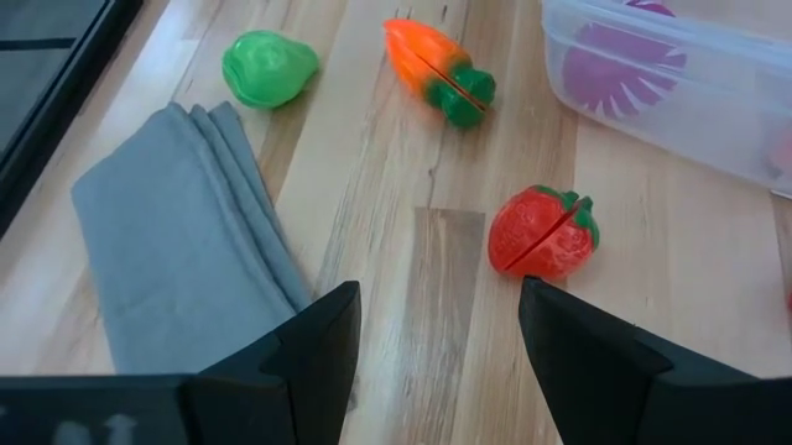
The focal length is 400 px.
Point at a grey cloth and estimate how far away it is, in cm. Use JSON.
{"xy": [186, 247], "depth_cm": 23.8}
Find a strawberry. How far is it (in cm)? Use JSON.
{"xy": [542, 235], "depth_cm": 16.8}
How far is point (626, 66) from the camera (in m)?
0.167
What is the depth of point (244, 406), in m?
0.046
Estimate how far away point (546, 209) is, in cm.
17.1
